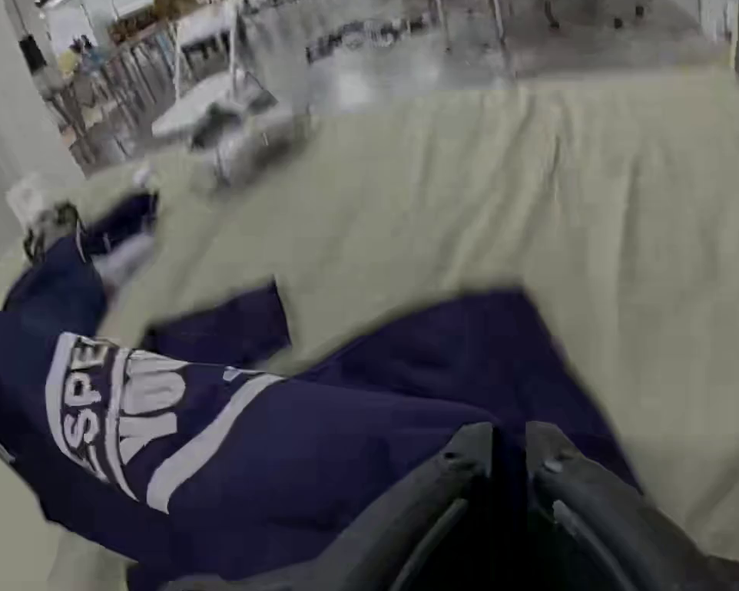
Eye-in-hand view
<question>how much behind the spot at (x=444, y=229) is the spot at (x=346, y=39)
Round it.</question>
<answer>about 9 feet</answer>
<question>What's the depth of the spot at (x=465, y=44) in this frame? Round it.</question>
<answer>about 7 feet</answer>
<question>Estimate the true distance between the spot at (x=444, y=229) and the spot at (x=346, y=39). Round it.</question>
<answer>about 11 feet</answer>
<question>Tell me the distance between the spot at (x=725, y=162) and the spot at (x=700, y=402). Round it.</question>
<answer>about 1 foot</answer>
